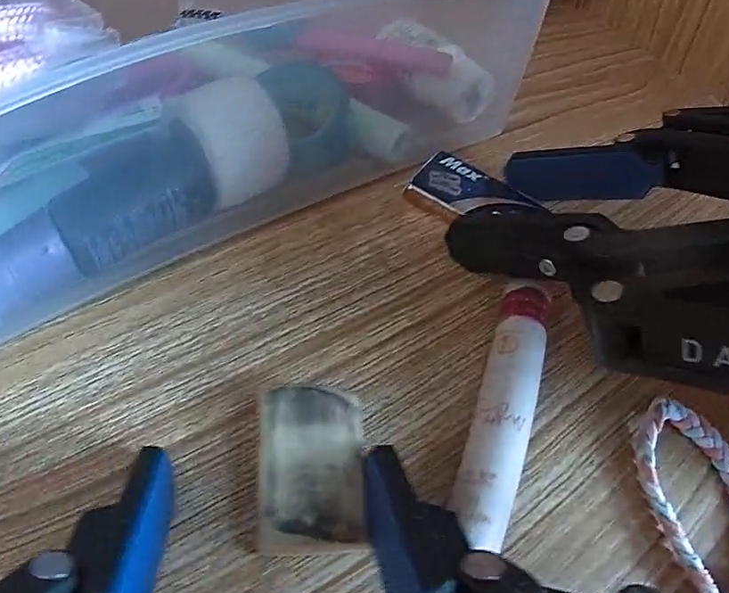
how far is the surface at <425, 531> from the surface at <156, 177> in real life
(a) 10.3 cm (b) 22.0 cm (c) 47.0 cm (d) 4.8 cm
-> (a)
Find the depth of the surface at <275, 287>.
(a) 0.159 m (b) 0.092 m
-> (a)
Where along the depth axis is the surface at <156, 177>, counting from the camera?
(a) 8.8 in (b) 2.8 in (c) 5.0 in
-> (c)
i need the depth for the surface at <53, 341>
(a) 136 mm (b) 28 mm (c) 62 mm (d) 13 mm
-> (a)
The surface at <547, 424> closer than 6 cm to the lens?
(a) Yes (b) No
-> (b)
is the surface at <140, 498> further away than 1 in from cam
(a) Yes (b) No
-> (a)
